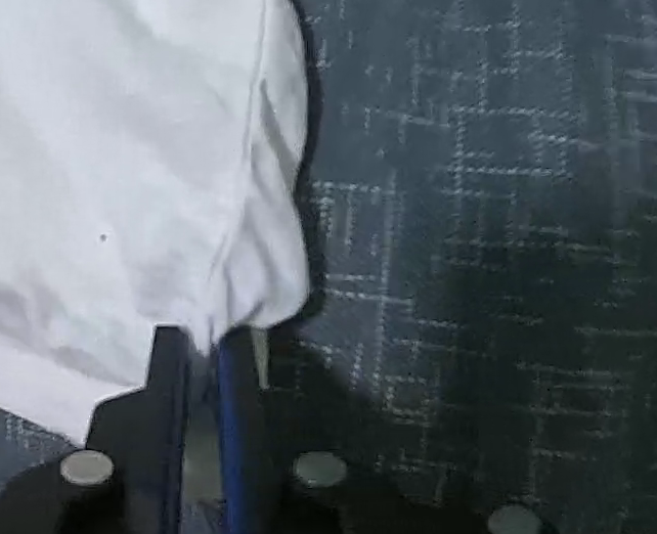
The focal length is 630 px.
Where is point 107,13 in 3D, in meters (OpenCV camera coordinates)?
(-0.051, -0.060, 0.133)

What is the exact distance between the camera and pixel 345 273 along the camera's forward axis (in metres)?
0.131

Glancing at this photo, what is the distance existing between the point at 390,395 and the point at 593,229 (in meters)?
0.052

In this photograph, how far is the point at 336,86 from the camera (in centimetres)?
13.4

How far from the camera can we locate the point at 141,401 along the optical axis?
0.103 metres

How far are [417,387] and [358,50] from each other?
0.239 ft

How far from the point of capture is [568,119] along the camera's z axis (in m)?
0.122

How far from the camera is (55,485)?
0.077m

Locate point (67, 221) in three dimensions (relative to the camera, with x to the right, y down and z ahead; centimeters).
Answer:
(-5.9, -1.0, 13.3)

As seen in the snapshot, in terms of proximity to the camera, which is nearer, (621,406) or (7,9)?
(621,406)

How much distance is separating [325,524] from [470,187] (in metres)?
0.073

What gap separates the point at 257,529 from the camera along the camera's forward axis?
0.264 feet

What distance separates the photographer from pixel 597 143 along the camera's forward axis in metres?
0.120

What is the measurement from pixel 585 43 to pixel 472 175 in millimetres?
39

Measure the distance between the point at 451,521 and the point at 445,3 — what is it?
10.6cm

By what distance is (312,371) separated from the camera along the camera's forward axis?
13.0 cm

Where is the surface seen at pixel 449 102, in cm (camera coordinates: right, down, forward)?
(2.6, -3.4, 12.8)

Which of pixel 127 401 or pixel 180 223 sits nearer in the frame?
pixel 127 401

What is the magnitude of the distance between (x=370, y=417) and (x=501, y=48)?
0.082m

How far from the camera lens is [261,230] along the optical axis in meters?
0.123
